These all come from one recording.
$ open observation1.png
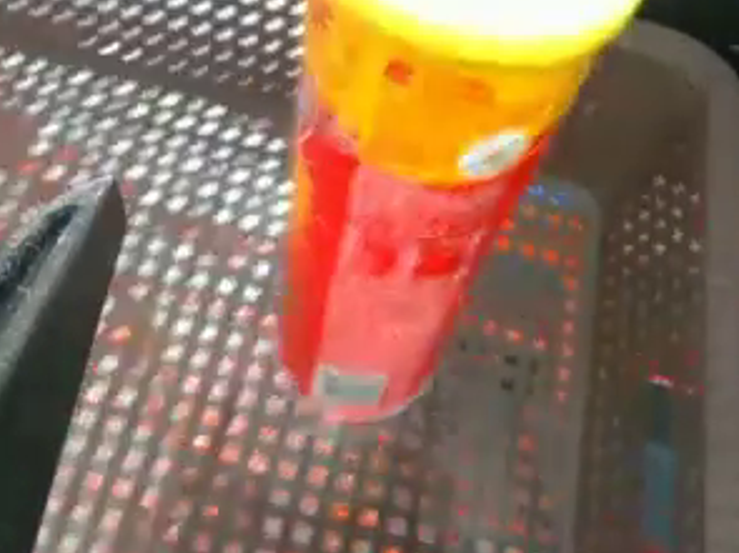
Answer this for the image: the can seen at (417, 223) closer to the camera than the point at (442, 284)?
Yes.
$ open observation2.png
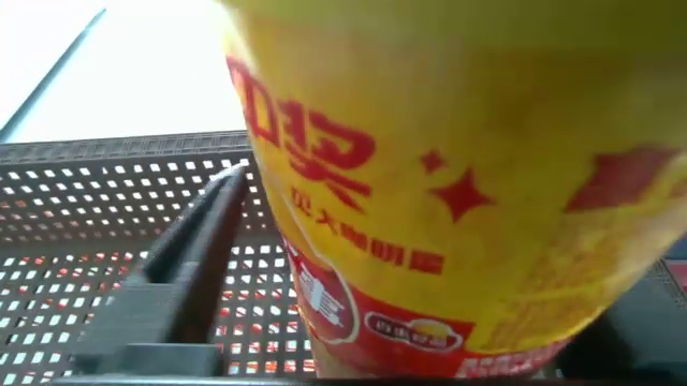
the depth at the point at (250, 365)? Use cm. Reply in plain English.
It's roughly 19.4cm from the lens.
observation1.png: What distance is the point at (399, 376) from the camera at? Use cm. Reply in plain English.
I'd estimate 28.0cm.
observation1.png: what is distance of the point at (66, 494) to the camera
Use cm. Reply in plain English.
Somewhere near 28.9cm.
